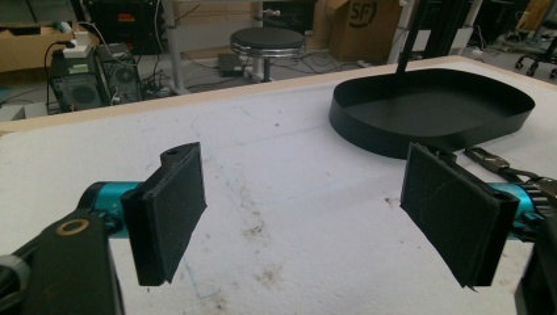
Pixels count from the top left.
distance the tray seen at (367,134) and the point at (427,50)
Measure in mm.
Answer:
1390 mm
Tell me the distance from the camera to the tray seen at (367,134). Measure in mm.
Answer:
301 mm
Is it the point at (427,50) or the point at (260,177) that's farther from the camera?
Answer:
The point at (427,50)
